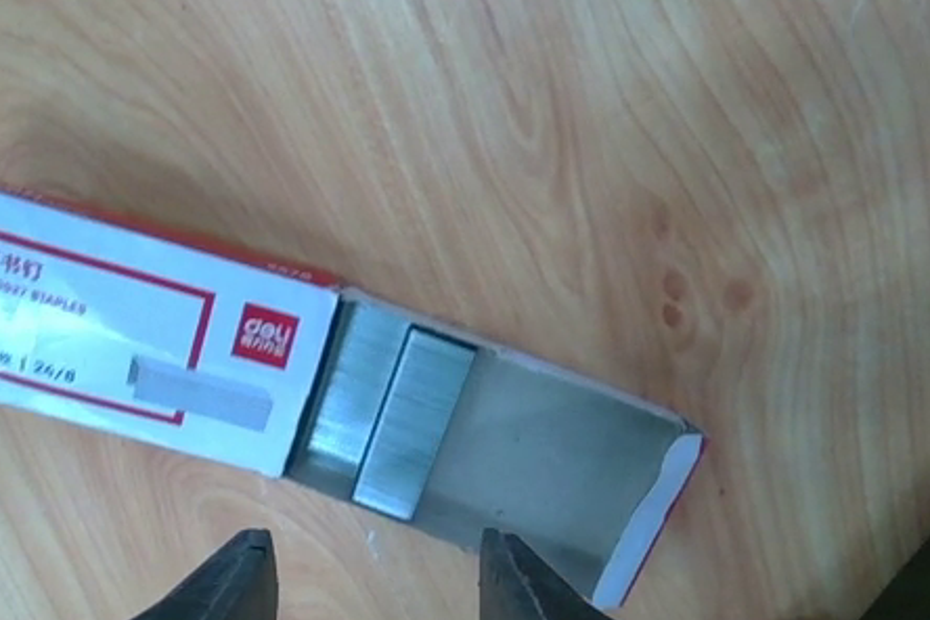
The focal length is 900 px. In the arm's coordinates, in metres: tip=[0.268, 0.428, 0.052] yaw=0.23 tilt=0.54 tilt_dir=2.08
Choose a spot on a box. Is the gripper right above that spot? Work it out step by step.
Box: at (197, 346)
Spot straight below the gripper: (369, 488)
Offset right in the picture: about -0.028 m
Offset up in the picture: about 0.030 m
Picture right, in the arm's axes = (cos(yaw), sin(yaw)) = (cos(0.23), sin(0.23)) = (0.974, 0.228)
Picture up, in the arm's axes = (-sin(yaw), cos(yaw)) = (-0.228, 0.974)
Move = offset right * picture right + offset up * picture up = -0.028 * (0.974, 0.228) + 0.030 * (-0.228, 0.974) = (-0.034, 0.023) m
Target = tip + move = (0.268, 0.428) + (-0.034, 0.023) = (0.234, 0.451) m
Length of the move = sqrt((-0.034)^2 + 0.023^2) = 0.041 m
Lined up (within 0.02 m)? 0.041 >= 0.02, so no
